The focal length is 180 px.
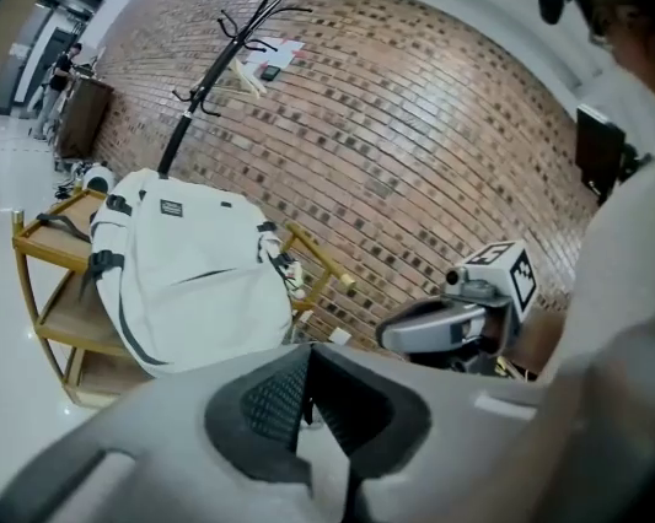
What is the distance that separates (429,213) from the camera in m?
0.789

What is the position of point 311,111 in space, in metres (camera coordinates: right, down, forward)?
(-0.066, -0.731, 0.747)

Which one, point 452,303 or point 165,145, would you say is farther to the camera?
point 165,145

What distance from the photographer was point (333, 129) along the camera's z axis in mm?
758

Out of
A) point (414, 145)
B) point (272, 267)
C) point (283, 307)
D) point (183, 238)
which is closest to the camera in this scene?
point (183, 238)

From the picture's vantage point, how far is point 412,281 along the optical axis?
0.864m

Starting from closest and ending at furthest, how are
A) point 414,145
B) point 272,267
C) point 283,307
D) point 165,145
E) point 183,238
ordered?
point 183,238, point 283,307, point 272,267, point 414,145, point 165,145

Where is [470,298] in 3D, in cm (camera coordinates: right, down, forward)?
(15.5, 4.1, 17.5)

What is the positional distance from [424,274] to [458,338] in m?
0.784

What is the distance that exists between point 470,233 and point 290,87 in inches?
45.50

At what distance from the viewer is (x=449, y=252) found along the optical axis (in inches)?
32.00

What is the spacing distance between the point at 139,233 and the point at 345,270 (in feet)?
2.596

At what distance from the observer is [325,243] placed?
876 millimetres

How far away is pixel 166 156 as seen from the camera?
53.7cm

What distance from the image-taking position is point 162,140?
855 mm

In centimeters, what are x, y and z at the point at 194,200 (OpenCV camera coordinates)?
(-27.0, -12.5, 31.4)

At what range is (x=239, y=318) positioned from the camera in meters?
0.272

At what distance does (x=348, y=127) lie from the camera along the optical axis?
74.8cm

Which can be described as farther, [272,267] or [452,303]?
[272,267]

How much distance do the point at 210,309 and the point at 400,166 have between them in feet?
2.896

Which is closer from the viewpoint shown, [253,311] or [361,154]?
[253,311]

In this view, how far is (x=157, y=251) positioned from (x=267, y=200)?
0.717m

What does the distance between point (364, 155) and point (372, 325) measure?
837 mm
